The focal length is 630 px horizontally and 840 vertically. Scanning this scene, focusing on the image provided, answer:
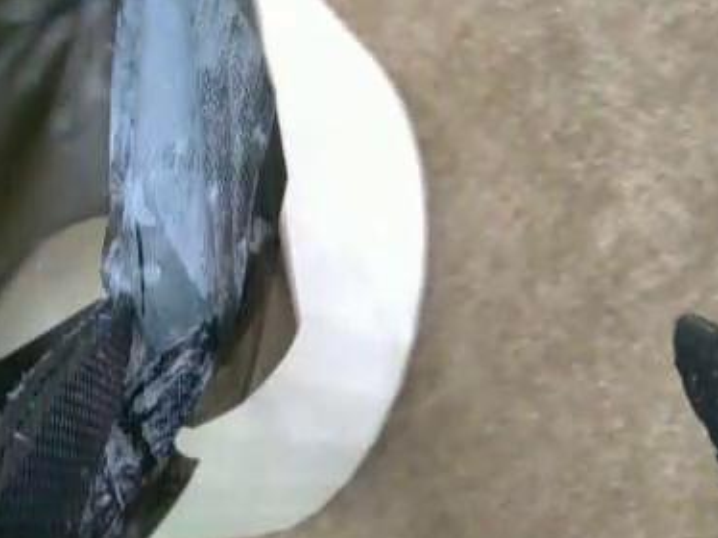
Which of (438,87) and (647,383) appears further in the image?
(438,87)

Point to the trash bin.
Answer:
[327, 283]

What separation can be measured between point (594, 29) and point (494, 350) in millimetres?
111

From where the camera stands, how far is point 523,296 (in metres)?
0.276

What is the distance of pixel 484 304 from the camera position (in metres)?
0.287

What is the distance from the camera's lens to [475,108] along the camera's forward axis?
308mm

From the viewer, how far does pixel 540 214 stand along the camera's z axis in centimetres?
27.7

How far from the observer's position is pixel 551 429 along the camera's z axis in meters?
0.255

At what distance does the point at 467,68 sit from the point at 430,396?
4.82 inches

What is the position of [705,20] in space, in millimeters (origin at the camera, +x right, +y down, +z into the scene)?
(131, -70, 247)

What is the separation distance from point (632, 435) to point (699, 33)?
117 millimetres

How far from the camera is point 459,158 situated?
1.014 ft

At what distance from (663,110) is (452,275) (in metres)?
0.102

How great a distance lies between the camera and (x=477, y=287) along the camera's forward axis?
0.955ft

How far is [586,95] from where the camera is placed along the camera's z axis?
0.273m

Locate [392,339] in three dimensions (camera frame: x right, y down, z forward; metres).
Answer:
(0.016, 0.026, 0.303)
